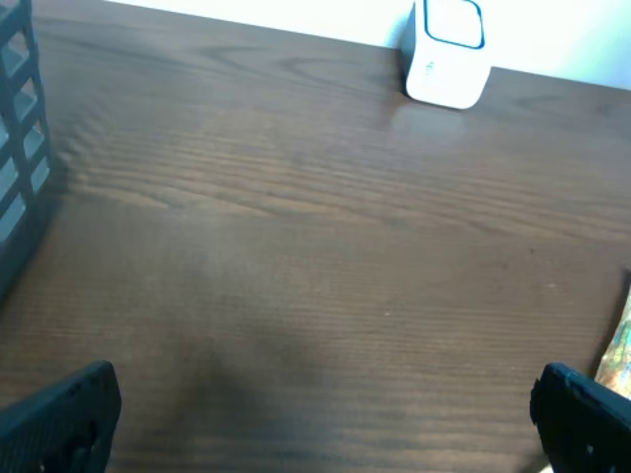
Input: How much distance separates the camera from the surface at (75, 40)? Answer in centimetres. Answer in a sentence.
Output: Along the camera's viewing axis, the surface at (75, 40) is 43.1 centimetres out.
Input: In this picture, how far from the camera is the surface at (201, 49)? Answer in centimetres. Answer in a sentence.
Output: Relative to the camera, the surface at (201, 49) sits at a depth of 47.1 centimetres.
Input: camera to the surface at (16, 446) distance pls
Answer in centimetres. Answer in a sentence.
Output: The z-distance from the camera to the surface at (16, 446) is 6.6 centimetres.
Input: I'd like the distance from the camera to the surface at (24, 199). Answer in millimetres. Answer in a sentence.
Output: The distance from the camera to the surface at (24, 199) is 229 millimetres.
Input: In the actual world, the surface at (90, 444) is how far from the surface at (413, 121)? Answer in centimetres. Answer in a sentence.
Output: In the real scene, the surface at (90, 444) and the surface at (413, 121) are separated by 43.4 centimetres, point to point.
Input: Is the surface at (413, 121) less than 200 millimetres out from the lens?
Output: Nope
